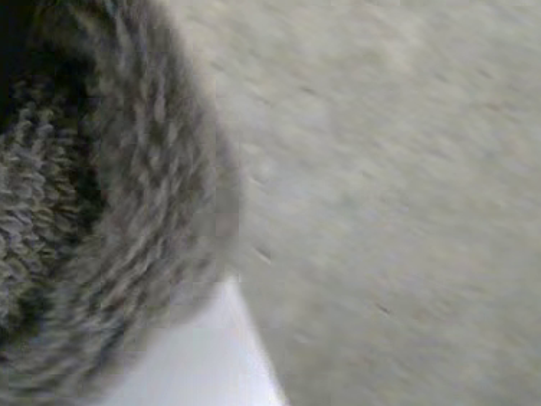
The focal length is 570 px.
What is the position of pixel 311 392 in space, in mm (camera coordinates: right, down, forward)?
(48, 219, 676)

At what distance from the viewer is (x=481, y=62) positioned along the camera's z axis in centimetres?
55.8

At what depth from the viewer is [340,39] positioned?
511 mm

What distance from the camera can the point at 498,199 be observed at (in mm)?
633

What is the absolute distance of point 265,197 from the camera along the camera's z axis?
1.827ft

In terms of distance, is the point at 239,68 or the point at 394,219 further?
the point at 394,219

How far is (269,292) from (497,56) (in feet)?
1.103

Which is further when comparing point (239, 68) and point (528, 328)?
point (528, 328)

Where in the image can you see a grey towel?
(12,252)

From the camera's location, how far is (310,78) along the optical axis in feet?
1.703

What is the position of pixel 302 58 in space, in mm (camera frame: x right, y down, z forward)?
(30, -132, 510)

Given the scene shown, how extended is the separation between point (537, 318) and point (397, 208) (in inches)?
10.91

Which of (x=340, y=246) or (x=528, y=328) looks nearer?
(x=340, y=246)

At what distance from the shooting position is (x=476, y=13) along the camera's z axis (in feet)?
1.758

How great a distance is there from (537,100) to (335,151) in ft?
0.761

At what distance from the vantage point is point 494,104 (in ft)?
1.907

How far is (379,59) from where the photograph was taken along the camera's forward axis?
0.529 m

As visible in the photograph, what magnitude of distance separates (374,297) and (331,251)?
0.086m
